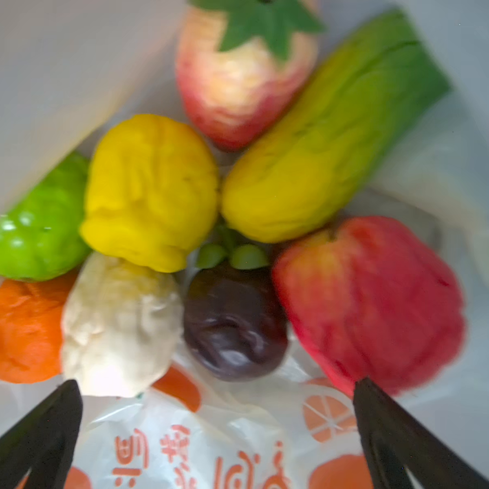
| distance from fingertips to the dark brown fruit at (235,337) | 1.2 in |
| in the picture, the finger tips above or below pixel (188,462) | above |
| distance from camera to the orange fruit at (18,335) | 6.1 in |
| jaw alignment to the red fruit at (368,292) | 2.2 in right, 1.0 in up |
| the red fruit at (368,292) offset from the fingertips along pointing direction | 0.7 in |
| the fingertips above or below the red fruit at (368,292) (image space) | below |
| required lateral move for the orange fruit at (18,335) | left |
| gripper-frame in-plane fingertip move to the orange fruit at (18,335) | 4.4 in left, 1.1 in down |
